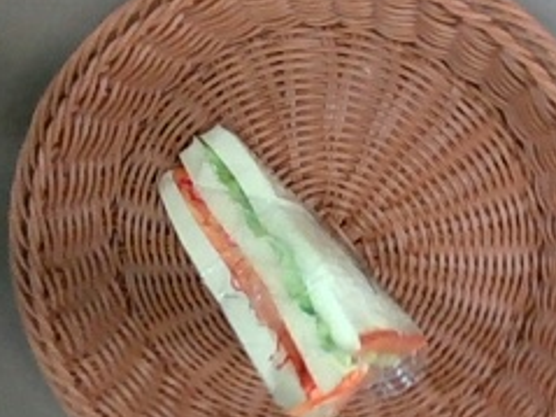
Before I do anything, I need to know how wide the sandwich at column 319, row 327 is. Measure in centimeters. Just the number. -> 5.9
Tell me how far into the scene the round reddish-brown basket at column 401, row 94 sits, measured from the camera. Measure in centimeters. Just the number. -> 42.8
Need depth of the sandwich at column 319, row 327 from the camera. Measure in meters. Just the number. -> 0.363
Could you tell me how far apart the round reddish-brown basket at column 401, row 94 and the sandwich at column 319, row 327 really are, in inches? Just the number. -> 5.1
